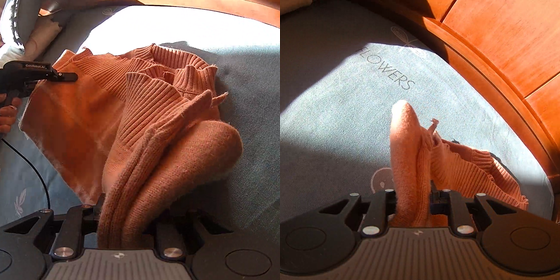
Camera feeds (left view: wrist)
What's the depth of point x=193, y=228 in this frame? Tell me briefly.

About 7.4 cm.

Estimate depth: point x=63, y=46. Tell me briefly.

Roughly 61.5 cm.

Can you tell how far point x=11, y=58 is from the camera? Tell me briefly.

About 64.0 cm.

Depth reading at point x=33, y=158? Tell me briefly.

48.0 cm or so.

